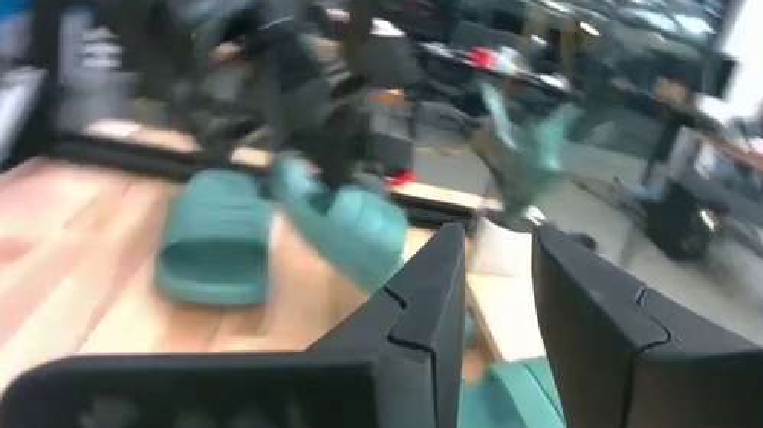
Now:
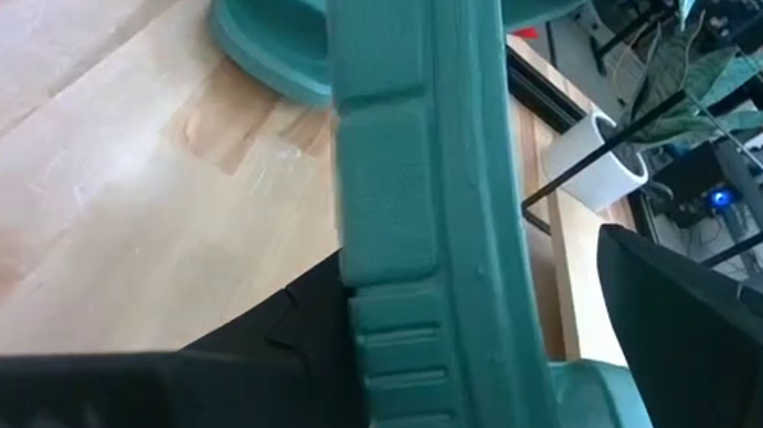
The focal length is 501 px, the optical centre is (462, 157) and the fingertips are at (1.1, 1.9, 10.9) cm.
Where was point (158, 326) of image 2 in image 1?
out of view
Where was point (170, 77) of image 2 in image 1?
[142, 328]
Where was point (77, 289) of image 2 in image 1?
out of view
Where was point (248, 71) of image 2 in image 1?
[197, 301]
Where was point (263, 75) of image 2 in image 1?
[209, 298]
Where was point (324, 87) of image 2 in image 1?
[261, 287]
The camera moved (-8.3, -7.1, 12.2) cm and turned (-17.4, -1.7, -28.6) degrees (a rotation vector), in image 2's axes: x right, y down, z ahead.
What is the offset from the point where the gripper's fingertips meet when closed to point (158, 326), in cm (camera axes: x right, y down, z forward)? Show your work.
Same point in image 1: out of view, so can't triangulate
Depth ≈ 20.9 cm
Right of the camera = (x - centre x) × depth / focal length = (158 - 462) × 20.9 / 501 = -12.7 cm
Down from the camera = (y - centre y) × depth / focal length = (326 - 157) × 20.9 / 501 = 7.1 cm
From the fingertips = (right, down, depth) - fingertips = (-12.7, 7.1, 20.9) - (1.1, 1.9, 10.9) = (-13.8, 5.2, 10.0) cm
Between the fingers? no
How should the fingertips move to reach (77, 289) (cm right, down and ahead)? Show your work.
Same point in image 1: out of view, so can't triangulate
Depth ≈ 19.7 cm
Right of the camera ≈ -15.3 cm
Down from the camera ≈ 5.3 cm
From the fingertips = (right, down, depth) - fingertips = (-15.3, 5.3, 19.7) - (1.1, 1.9, 10.9) = (-16.4, 3.4, 8.8) cm
Between the fingers? no
